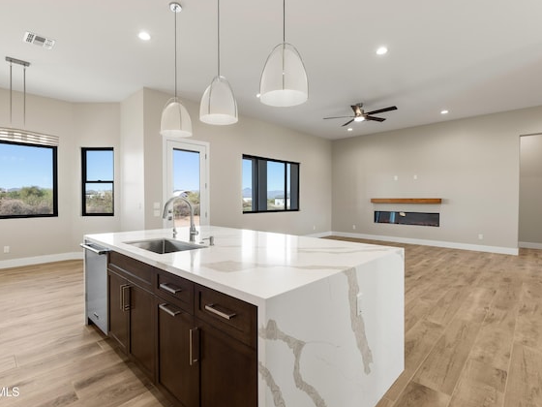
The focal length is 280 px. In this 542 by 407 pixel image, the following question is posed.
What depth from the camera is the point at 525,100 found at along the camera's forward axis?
5596 mm

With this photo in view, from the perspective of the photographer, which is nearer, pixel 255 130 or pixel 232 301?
pixel 232 301

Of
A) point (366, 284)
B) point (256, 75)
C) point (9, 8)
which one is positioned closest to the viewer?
point (366, 284)

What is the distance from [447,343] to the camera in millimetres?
2463

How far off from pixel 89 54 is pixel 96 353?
3.55 meters

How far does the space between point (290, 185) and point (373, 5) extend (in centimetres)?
544

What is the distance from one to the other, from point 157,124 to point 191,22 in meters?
2.24

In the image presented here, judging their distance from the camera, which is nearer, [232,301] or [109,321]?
[232,301]

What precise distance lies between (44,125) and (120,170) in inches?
57.9

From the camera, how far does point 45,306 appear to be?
3034mm

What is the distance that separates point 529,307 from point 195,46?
4.94 metres

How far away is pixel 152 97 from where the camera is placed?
4752 mm

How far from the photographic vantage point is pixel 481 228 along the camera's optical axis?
664cm

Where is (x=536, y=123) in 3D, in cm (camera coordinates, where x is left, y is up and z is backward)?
(-539, 162, -597)

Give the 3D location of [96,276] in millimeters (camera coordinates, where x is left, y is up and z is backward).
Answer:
(1560, -652, -2442)

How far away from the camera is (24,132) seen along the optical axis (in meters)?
4.07

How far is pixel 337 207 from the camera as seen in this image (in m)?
9.13

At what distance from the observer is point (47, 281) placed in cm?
392

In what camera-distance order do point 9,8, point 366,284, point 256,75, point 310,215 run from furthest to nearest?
1. point 310,215
2. point 256,75
3. point 9,8
4. point 366,284

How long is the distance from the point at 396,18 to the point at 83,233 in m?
5.99

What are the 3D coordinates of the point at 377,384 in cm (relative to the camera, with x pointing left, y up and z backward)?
(-64, -109, -172)

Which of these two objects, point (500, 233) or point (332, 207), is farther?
point (332, 207)

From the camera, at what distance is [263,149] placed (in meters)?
6.93
